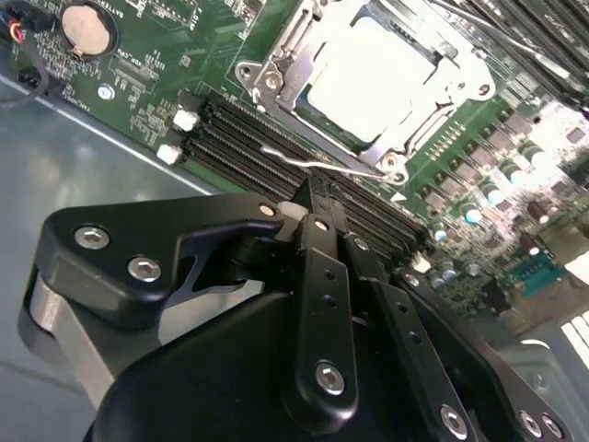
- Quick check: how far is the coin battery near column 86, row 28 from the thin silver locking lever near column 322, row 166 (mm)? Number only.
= 123
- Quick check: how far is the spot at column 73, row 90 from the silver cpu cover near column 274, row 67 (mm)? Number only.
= 101
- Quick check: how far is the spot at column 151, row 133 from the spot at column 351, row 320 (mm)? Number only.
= 152
